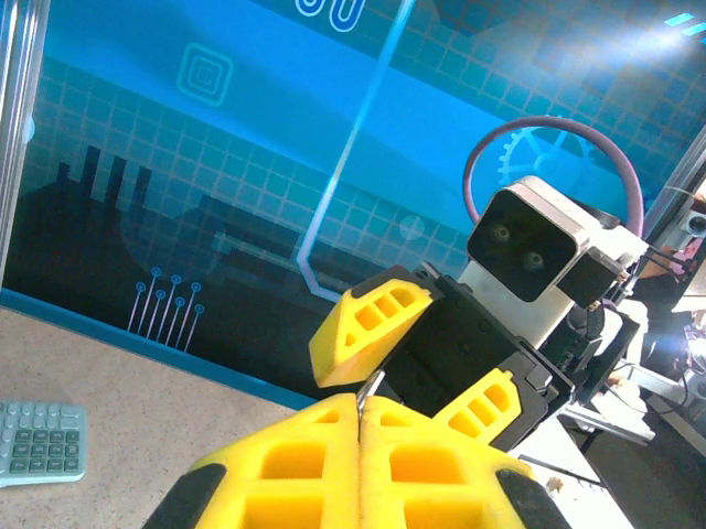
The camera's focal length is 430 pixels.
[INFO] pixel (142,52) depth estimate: 25in
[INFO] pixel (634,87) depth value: 26in
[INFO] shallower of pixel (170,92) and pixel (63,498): pixel (63,498)
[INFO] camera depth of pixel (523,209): 7in
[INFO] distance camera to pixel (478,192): 28in
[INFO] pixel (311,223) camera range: 29in
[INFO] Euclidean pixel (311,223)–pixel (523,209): 22in
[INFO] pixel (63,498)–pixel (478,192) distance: 28in
